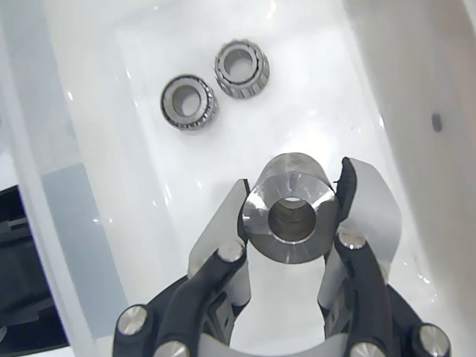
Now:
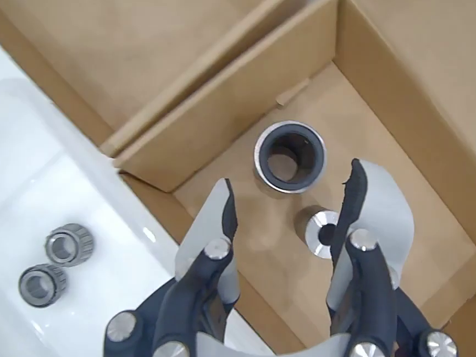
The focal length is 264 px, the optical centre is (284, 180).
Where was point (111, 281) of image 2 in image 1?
[267, 135]
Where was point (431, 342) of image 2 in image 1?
on the gripper
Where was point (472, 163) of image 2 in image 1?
out of view
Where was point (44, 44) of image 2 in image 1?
out of view
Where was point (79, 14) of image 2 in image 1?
out of view
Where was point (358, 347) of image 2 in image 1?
on the gripper
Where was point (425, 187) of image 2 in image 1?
out of view
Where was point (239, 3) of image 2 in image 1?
out of view
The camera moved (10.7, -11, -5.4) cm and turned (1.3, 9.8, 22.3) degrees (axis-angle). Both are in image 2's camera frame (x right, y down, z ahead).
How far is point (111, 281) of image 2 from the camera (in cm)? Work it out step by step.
Same point in image 1: (267, 135)
Lens distortion: too large to triangulate
Estimated depth ≈ 23.9 cm
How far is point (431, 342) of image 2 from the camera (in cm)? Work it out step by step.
Same point in image 1: it moves with the camera, so can't triangulate
Estimated depth ≈ 6.7 cm
